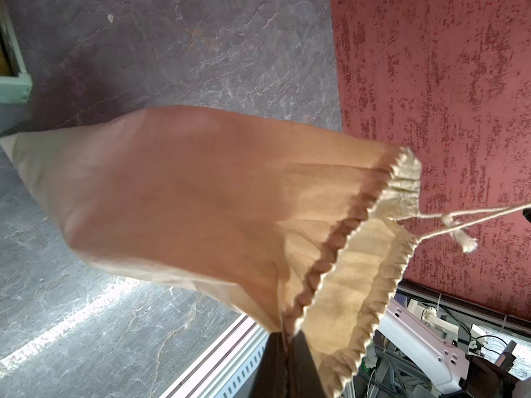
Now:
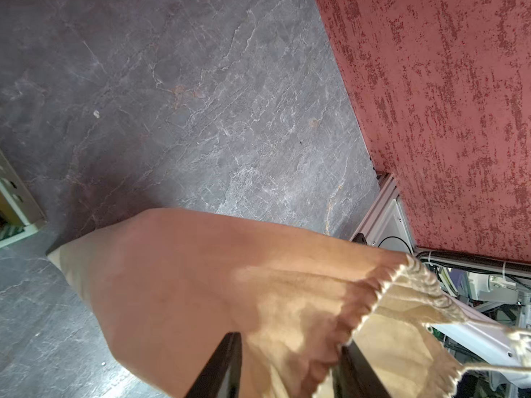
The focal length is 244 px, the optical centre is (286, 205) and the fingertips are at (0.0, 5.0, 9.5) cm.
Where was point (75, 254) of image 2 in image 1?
[39, 143]
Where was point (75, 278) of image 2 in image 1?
[31, 169]
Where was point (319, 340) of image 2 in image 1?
[347, 208]
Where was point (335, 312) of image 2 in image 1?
[355, 191]
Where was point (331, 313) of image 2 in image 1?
[351, 192]
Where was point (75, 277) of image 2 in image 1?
[31, 168]
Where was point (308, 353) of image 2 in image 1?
[335, 217]
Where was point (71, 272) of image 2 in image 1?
[26, 161]
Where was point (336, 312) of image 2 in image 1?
[356, 191]
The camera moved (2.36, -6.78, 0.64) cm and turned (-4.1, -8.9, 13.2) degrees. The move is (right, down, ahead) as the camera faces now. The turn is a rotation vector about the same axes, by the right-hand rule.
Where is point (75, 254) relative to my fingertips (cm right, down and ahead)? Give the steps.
Match in image 1: (39, 143)
Lens distortion: small, but non-square pixels can throw off triangulation
Estimated depth ≈ 23.2 cm
Right of the camera ≈ -20.1 cm
Down from the camera ≈ 4.4 cm
From the fingertips = (right, down, depth) − fingertips = (-20.1, 4.4, 23.2) − (0.0, 5.0, 9.5) = (-20.1, -0.6, 13.7) cm
Between the fingers? no
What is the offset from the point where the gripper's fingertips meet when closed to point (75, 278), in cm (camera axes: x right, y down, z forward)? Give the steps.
Match in image 1: (31, 169)
Lens distortion: small
Without the rotation = (31, 169) rotated by (4.1, 8.9, -13.2) degrees = (96, 205)
Shift in y = 205 − 278 = -73 px
Pixels from centre = 205 − 205 = 0 px
Depth = (focal length × move down − pixels from centre × move ahead) ÷ shift = (244 × (-6.78) − 0 × 0.64) ÷ (-73) = (-1654.32 − 0) ÷ (-73) = -1654.32 ÷ (-73) = 22.7 cm
Right of the camera ≈ -19.7 cm
Down from the camera ≈ 6.4 cm
From the fingertips = (right, down, depth) − fingertips = (-19.7, 6.4, 22.7) − (0.0, 5.0, 9.5) = (-19.7, 1.4, 13.2) cm
Between the fingers? no
